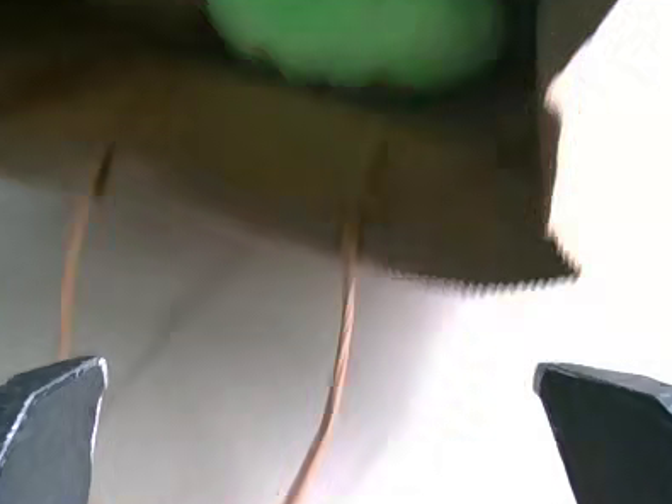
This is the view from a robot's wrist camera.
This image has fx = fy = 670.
distance pixel 31,467 and pixel 596,402
Report lengths in cm.
7.0 centimetres
Pixel 596,402 — depth? Report lengths in cm.
9.0 centimetres
How far apart are pixel 378,424 and pixel 131,358 in real space, point to point? Report lengths in cm.
6.3 centimetres
Looking at this photo, what's the depth of pixel 378,424? Report lengths in cm.
16.1 centimetres
How far is pixel 609,375 away from pixel 167,336? Report lengths in cm.
10.9 centimetres
What's the distance from my viewpoint to pixel 609,375? Report lengths in cm.
9.3 centimetres
How far is pixel 31,467 from me, looking through this camera? Report lengths in cm.
6.7 centimetres
From the camera's point of view, is pixel 167,336 more than 40 centimetres away?
No
